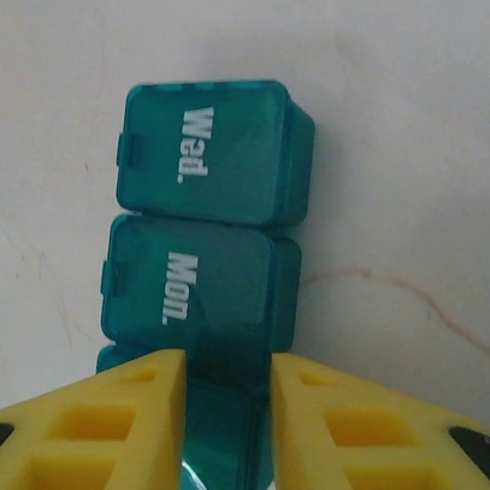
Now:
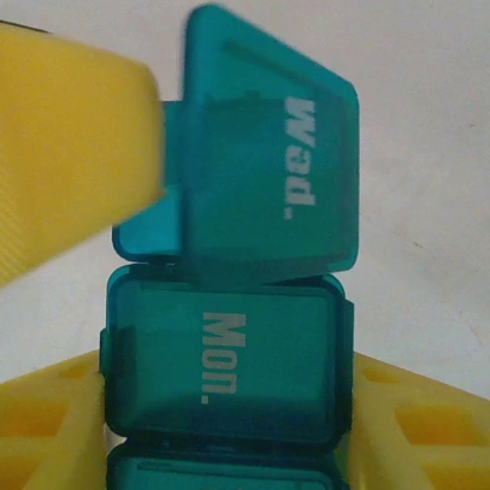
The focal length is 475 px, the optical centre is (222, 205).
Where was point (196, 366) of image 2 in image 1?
moved
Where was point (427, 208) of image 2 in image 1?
out of view
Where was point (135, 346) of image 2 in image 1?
moved
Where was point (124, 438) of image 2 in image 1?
on the gripper
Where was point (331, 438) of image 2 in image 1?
on the gripper
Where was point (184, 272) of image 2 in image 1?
moved
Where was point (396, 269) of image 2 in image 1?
out of view
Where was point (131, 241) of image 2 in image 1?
moved
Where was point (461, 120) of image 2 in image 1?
out of view
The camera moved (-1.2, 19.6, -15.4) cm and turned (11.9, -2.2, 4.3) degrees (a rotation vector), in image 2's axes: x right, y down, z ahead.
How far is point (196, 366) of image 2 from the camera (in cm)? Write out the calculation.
Same point in image 1: it moved, so can't triangulate
Depth: about 7.5 cm
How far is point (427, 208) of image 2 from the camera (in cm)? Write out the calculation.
Same point in image 1: out of view, so can't triangulate
Depth: about 18.7 cm
